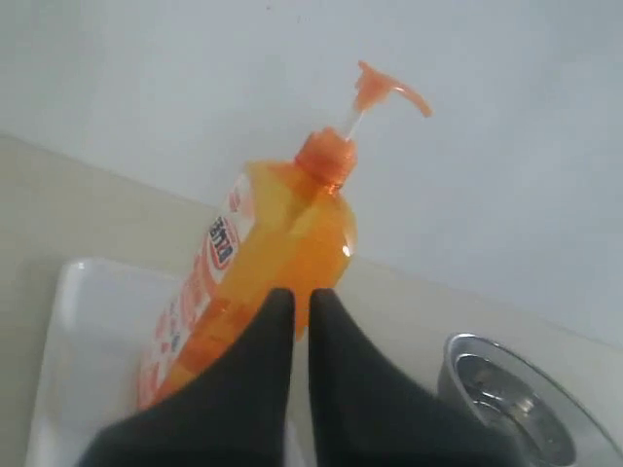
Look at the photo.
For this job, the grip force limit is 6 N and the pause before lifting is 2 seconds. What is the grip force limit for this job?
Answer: The grip force limit is 6 N.
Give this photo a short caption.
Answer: Orange pump bottle and white tray
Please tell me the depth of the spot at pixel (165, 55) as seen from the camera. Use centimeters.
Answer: 58.9 centimetres
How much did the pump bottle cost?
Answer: The photo can't show what the bottle cost.
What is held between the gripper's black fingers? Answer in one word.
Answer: Nothing
